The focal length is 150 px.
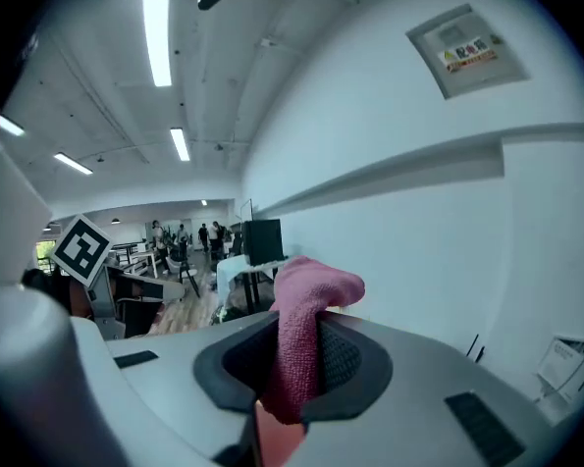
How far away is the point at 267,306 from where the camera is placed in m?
2.014

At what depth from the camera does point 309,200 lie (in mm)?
1609

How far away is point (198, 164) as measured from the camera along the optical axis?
371.6 centimetres

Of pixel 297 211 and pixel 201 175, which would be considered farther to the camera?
pixel 201 175

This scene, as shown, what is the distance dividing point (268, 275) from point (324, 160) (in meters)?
2.608

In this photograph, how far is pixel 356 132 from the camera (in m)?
0.829

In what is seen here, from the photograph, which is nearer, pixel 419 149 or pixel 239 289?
pixel 419 149

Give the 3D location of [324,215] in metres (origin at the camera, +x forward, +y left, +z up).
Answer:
(1.423, -0.316, 0.179)

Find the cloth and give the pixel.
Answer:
(304,306)

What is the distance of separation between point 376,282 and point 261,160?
2.530m

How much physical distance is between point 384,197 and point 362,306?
2.844 feet

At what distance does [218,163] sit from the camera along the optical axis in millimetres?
3966

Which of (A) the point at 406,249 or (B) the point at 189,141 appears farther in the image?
(B) the point at 189,141

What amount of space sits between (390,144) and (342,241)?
0.824 meters

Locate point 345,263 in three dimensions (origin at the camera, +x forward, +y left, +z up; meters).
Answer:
(1.224, -0.459, -0.260)

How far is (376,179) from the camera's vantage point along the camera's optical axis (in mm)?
906

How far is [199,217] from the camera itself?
4.686 metres

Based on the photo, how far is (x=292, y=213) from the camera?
6.421 feet
